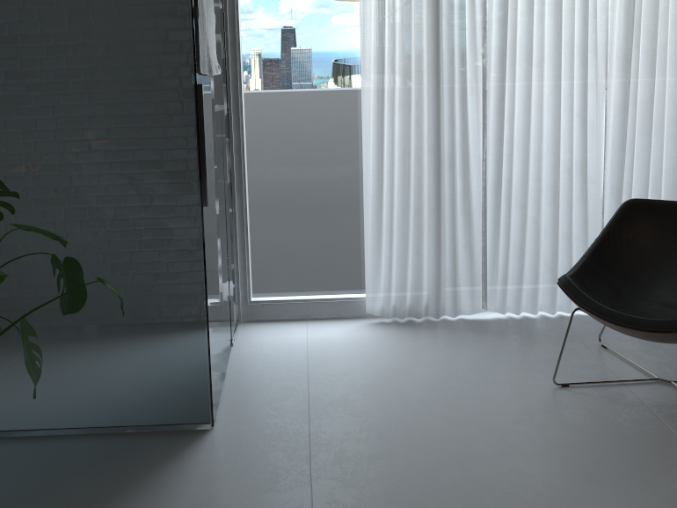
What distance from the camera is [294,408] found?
3108mm

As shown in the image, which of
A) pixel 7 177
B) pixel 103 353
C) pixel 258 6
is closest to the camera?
pixel 7 177

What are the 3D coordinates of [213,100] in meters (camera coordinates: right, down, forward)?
(-0.52, -0.63, 3.16)

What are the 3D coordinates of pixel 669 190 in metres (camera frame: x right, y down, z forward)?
(1.69, -0.33, 4.00)

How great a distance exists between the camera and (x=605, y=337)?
12.4ft

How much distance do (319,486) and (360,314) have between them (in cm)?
165

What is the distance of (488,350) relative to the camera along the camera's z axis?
3.65 meters

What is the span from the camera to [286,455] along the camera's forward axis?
2.75 m

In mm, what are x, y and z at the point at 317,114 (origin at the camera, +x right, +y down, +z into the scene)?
(-106, -715, 3928)

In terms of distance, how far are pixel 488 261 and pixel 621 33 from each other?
1311 millimetres

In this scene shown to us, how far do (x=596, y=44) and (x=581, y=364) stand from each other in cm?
155

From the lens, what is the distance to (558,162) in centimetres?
388

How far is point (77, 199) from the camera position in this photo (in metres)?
2.72

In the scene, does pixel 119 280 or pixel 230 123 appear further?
pixel 230 123

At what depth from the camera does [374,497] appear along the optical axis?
8.16ft

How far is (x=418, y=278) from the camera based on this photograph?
4.02 metres

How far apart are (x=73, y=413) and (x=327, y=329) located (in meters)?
1.42

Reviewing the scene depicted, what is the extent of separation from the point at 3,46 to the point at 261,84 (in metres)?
1.51

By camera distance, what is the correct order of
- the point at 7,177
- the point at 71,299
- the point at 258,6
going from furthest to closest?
the point at 258,6
the point at 7,177
the point at 71,299

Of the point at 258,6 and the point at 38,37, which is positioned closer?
the point at 38,37

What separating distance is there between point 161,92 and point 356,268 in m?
1.77

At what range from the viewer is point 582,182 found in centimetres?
393

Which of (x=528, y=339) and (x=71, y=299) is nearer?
(x=71, y=299)
